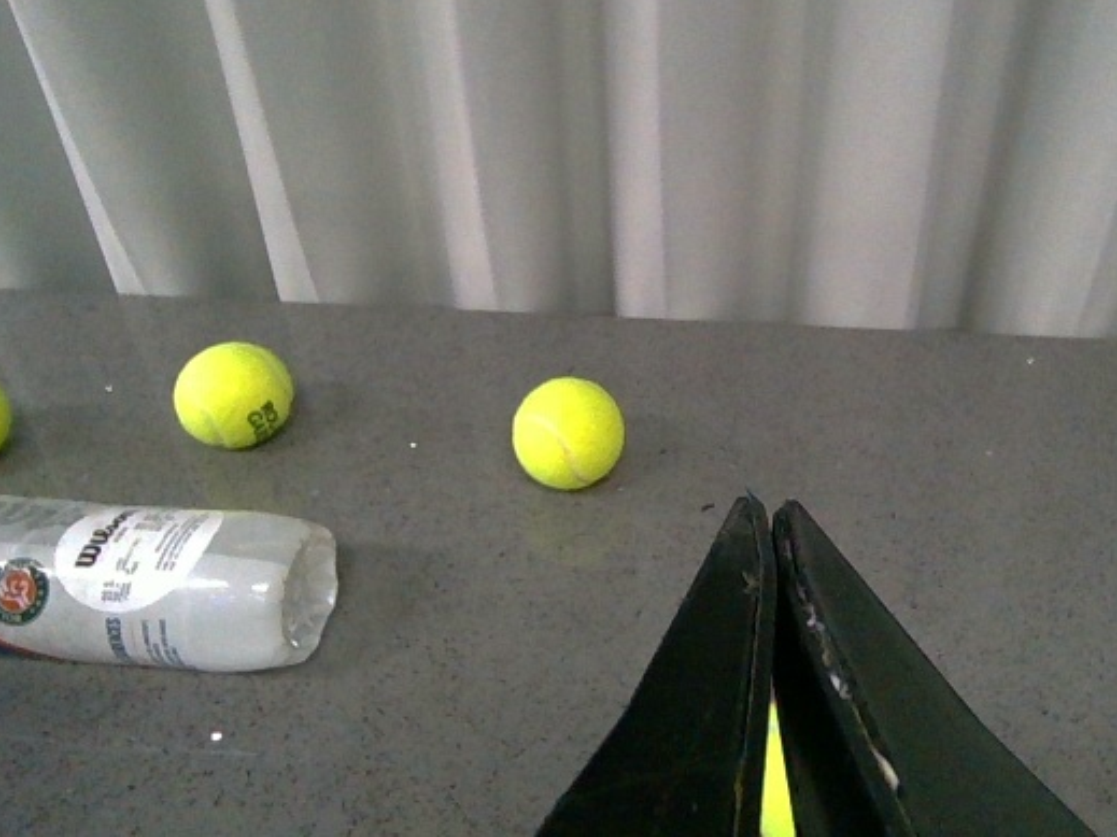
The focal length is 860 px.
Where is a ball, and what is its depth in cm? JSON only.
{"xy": [571, 427], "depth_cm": 50.2}
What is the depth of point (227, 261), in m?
0.752
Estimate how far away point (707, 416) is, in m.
0.605
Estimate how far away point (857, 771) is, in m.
0.065
